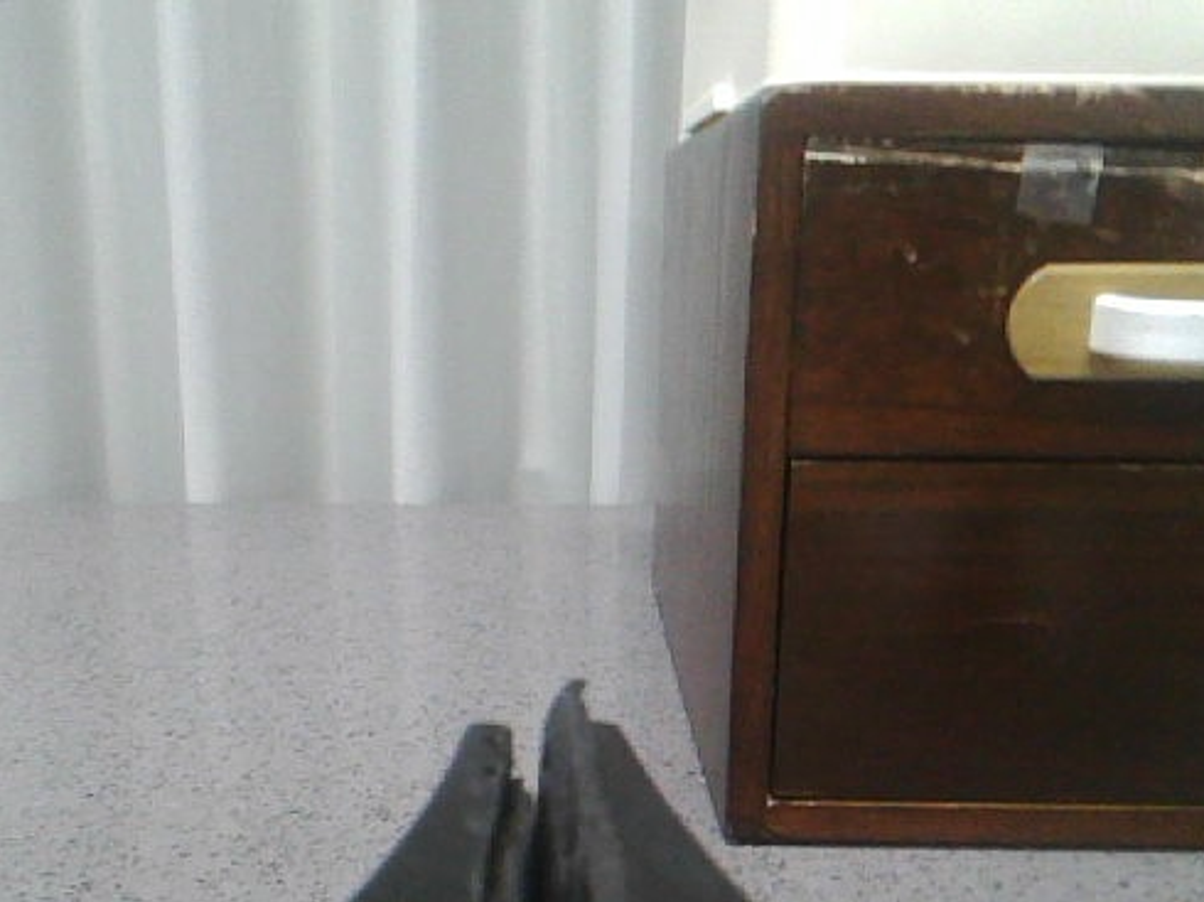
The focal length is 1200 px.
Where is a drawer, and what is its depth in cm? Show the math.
Position in the image: (1072, 637)
Edges: (1051, 465), (1051, 807)
Size in pixels = 807 - 465 = 342 px
Physical size ≈ 10.1 cm
Depth = focal length * physical size / size in pixels = 1200 * 10.1 / 342 = 35.4 cm
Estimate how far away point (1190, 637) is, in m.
0.339
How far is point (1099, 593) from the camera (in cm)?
33.6
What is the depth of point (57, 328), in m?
0.754
